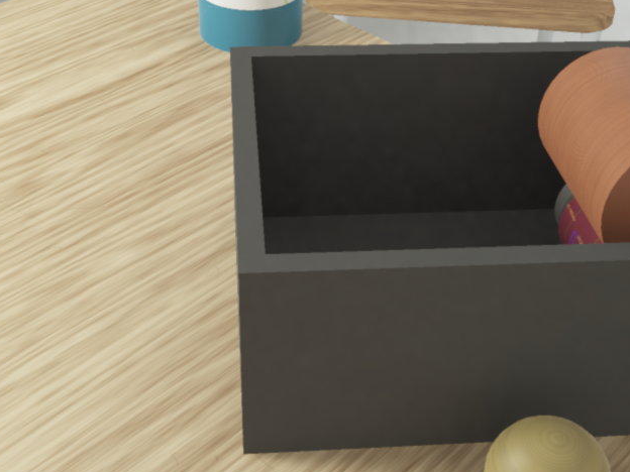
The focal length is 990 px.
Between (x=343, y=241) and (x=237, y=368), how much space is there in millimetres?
124

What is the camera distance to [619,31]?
2.329 meters

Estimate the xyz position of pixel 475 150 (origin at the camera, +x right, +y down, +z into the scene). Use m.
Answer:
(0.100, -0.053, 0.619)

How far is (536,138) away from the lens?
24.30 inches

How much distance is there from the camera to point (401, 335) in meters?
0.449

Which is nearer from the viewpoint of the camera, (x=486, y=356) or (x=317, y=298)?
(x=317, y=298)

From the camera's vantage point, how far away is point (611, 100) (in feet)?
1.614

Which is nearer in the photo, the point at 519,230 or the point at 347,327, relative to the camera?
the point at 347,327

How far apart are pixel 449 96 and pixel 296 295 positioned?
0.216 meters

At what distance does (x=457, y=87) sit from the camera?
0.589 meters

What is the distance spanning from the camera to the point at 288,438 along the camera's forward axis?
0.488 m

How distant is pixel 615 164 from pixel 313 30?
0.439 m

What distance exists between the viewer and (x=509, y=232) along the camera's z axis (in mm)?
633

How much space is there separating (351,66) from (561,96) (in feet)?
0.400

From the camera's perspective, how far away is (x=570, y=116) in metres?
0.512

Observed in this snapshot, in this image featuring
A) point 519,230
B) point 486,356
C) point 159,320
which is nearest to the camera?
point 486,356

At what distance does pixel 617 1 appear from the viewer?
2456 mm

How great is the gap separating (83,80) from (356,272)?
1.395 ft

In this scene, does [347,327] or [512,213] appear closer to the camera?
[347,327]

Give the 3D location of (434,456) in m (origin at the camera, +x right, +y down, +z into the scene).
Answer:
(0.060, 0.111, 0.495)

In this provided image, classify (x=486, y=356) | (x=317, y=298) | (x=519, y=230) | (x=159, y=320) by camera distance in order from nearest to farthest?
(x=317, y=298) → (x=486, y=356) → (x=159, y=320) → (x=519, y=230)

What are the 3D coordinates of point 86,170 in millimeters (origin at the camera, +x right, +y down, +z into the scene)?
(-157, -45, 678)

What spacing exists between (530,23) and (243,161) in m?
0.991
